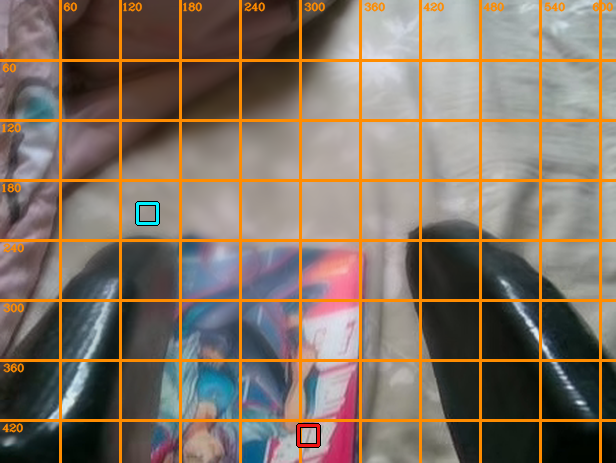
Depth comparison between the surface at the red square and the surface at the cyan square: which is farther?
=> surface at the cyan square
